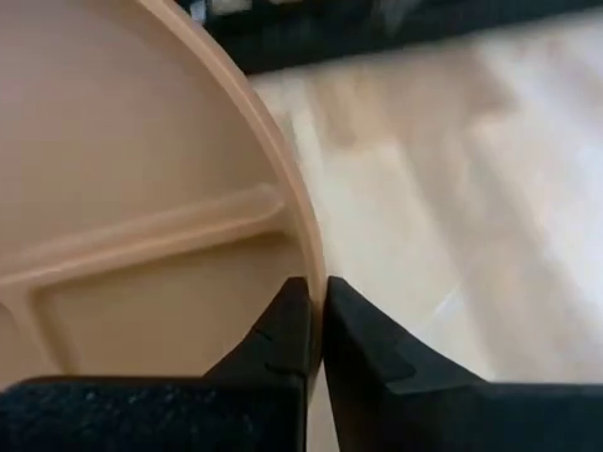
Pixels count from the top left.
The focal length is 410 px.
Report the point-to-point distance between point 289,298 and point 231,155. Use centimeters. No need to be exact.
~4 cm
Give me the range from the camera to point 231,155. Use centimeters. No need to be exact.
~10 cm
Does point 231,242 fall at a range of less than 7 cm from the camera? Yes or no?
no
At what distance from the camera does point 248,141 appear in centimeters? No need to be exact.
~10 cm
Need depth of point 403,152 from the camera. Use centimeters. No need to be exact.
~24 cm
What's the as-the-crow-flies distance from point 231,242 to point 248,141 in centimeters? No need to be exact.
~3 cm
